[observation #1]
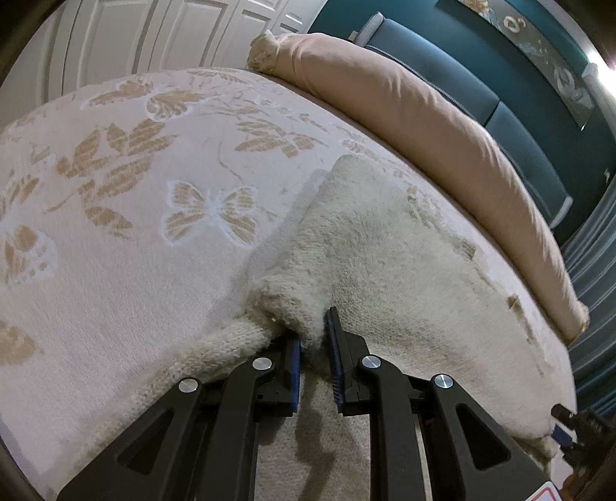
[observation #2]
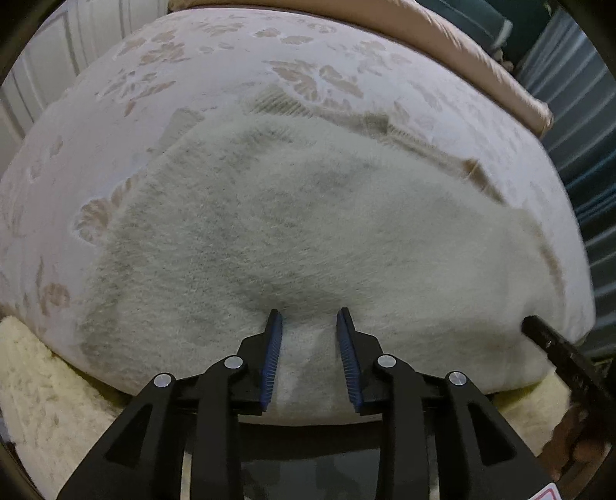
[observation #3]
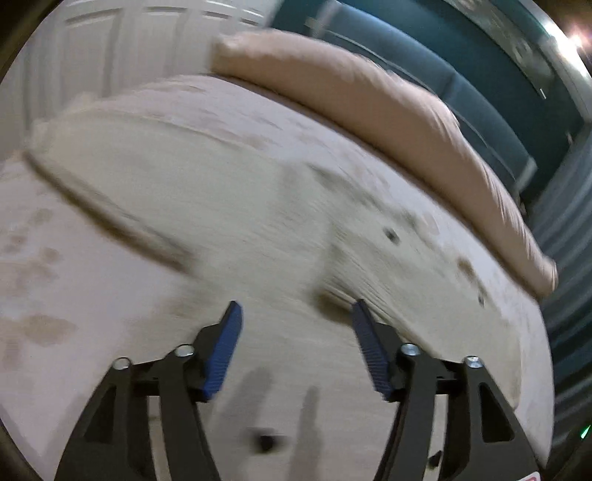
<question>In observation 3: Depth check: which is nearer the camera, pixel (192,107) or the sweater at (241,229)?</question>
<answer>sweater at (241,229)</answer>
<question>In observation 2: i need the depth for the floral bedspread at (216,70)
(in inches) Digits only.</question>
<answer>8.7</answer>
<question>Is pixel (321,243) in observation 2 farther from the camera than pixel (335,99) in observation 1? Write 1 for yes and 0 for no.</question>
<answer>0</answer>
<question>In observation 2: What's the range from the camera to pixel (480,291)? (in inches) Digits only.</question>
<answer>5.9</answer>
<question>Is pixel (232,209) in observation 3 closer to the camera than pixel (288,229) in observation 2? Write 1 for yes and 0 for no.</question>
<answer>0</answer>
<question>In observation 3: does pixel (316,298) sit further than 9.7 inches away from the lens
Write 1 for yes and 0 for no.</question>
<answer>0</answer>
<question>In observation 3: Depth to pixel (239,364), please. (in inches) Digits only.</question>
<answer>4.7</answer>
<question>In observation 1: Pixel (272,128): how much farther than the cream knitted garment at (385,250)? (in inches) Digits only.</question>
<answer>2.6</answer>
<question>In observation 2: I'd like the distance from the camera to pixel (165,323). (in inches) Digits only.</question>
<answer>4.0</answer>
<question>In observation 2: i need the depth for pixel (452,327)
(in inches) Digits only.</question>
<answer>5.2</answer>
